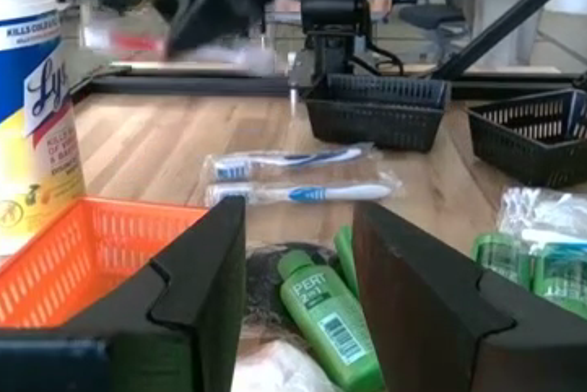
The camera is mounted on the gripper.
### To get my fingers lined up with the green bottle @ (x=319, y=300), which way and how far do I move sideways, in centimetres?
Laterally, the green bottle @ (x=319, y=300) lies away from the gripper tips by 2.9 centimetres right.

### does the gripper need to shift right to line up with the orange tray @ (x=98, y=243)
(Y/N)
N

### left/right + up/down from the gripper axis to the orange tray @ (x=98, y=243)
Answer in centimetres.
To center the orange tray @ (x=98, y=243) on the tool axis, the gripper moves 12.3 centimetres left and 14.6 centimetres down.

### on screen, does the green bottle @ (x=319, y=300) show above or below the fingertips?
The green bottle @ (x=319, y=300) appears below the fingertips in the picture.

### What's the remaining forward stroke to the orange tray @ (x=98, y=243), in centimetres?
Counting only the direction the gripper points, the orange tray @ (x=98, y=243) is ahead of the jaw tips by 23.7 centimetres.

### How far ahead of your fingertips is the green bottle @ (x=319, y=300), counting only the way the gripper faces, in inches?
Looking down the gripper's axis, the fingertips are behind the green bottle @ (x=319, y=300) by 6.6 inches.

